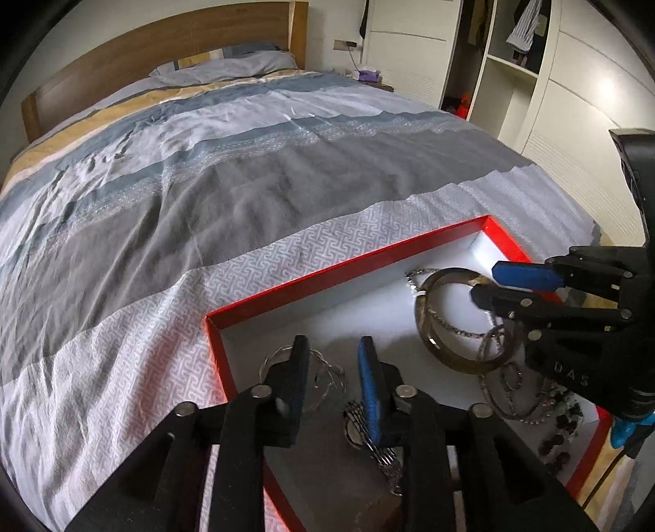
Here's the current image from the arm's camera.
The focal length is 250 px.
The actual distance between the surface at (x=351, y=202) and the surface at (x=210, y=84) is close to 109.5 cm.
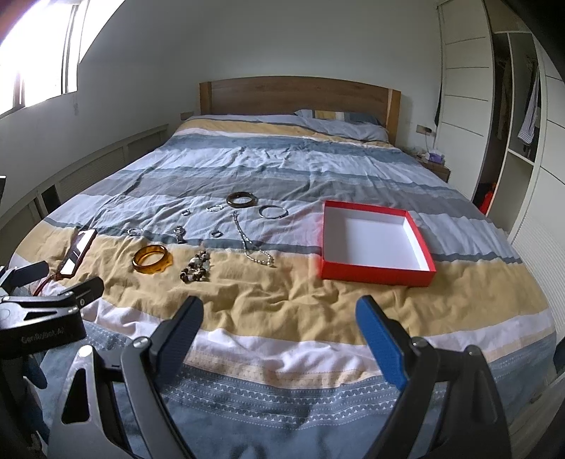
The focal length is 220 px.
The actual distance between the surface at (x=351, y=402) and the surface at (x=428, y=284) is close to 24.7 cm.
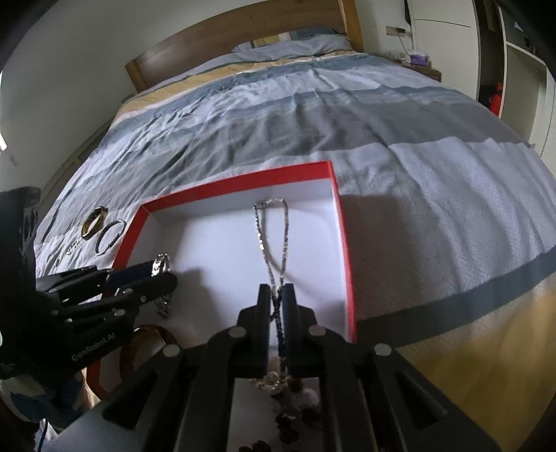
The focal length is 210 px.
The actual distance between the surface at (x=96, y=246) and the surface at (x=432, y=214) is close to 42.7 cm.
